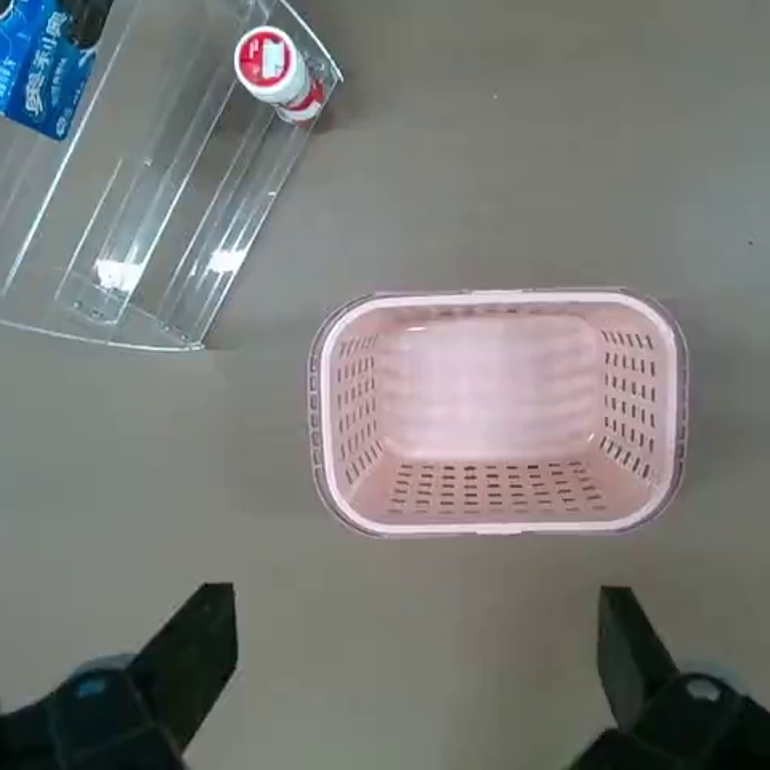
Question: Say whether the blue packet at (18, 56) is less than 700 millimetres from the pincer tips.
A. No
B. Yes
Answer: B

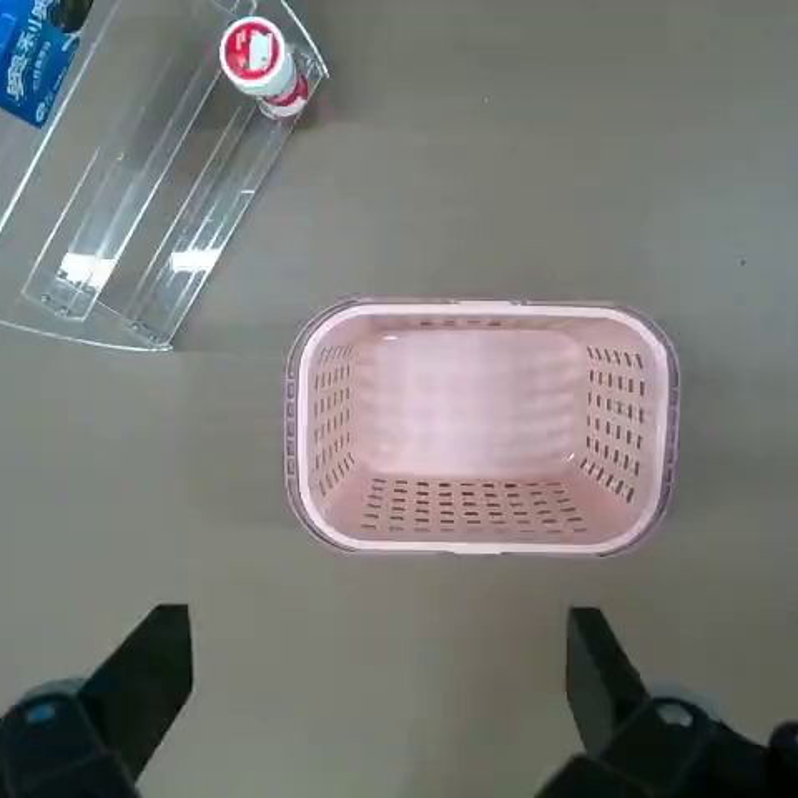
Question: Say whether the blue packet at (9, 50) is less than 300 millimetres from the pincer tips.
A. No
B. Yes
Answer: A

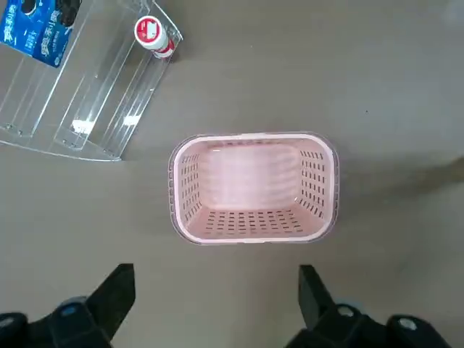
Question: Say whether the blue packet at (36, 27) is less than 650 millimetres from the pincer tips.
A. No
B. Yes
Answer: B

